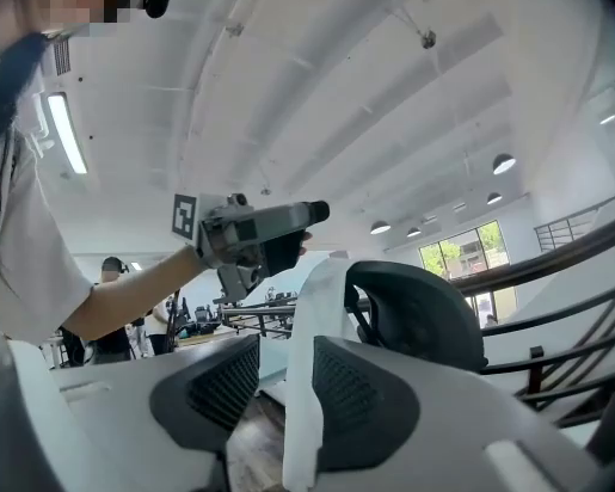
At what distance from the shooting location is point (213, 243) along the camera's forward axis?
0.18 metres

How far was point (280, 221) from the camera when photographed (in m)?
0.18

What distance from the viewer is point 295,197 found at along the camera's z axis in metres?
4.73

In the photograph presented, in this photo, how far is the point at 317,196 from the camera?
4826 millimetres
